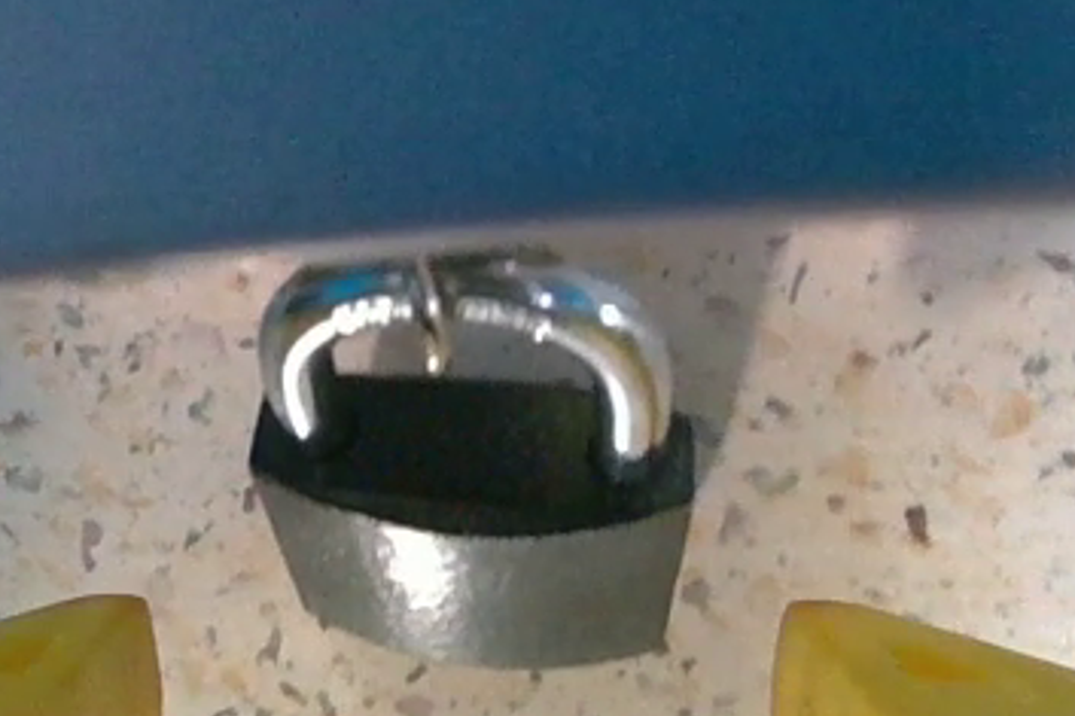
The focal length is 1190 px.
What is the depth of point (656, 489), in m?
0.081
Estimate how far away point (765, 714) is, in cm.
10.5
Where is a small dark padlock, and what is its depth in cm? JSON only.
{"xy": [494, 522], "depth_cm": 8.1}
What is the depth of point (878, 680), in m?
0.075
